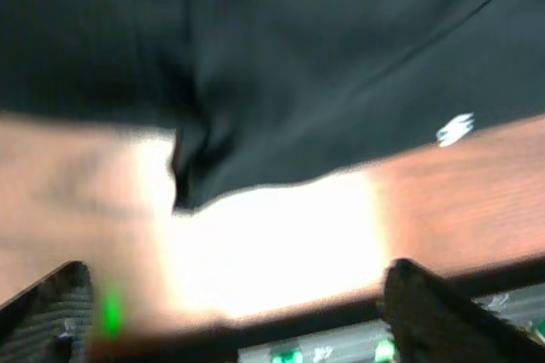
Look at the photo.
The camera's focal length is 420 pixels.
Left of the end effector or right of it, where's the black garment near x=293, y=27?
a: right
b: left
a
Along the approach direction, how far is the black garment near x=293, y=27 past the fingertips?
a: 4.2 inches
b: 2.8 inches
c: 1.9 inches
a
